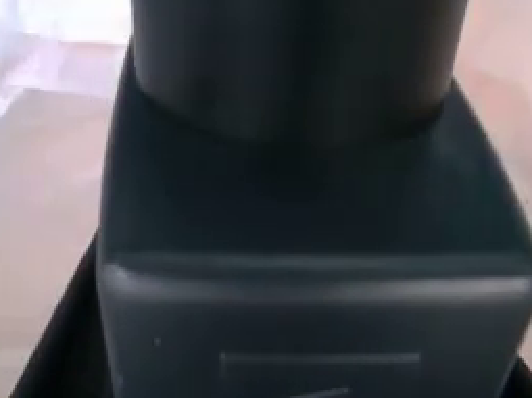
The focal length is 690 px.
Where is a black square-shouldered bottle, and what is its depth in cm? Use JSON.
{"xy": [320, 257], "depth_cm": 5.5}
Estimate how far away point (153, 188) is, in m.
0.061
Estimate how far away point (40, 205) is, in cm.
23.9
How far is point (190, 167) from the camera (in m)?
0.063
